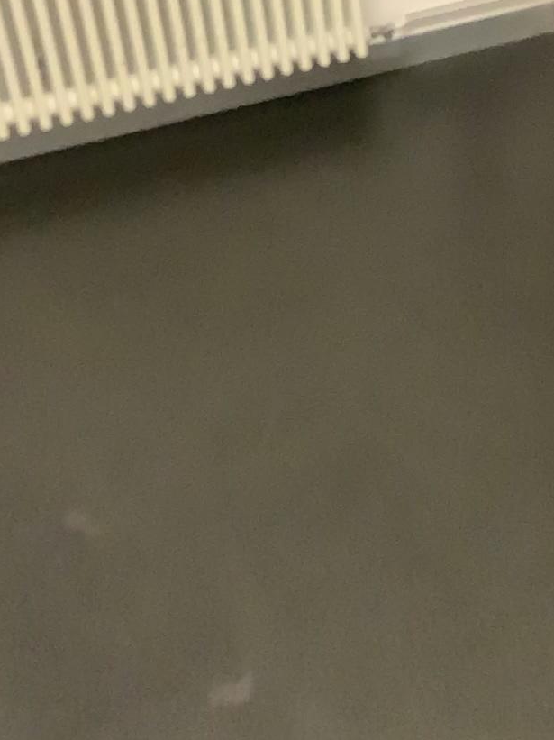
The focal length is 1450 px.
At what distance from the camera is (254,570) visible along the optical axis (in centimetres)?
210

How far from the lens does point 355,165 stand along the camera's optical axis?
3.09 m

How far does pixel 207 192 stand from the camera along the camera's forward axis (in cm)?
307

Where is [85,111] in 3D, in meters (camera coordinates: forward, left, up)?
(3.22, 0.42, 0.57)

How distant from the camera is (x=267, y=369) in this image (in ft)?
8.21

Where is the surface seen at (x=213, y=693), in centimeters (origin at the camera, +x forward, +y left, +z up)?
(192, 8, -41)

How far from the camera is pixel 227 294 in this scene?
271cm

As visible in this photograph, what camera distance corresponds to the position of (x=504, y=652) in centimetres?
189

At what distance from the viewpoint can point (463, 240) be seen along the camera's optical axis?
2763mm

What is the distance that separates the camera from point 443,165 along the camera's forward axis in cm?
303

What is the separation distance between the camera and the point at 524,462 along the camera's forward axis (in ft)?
7.21
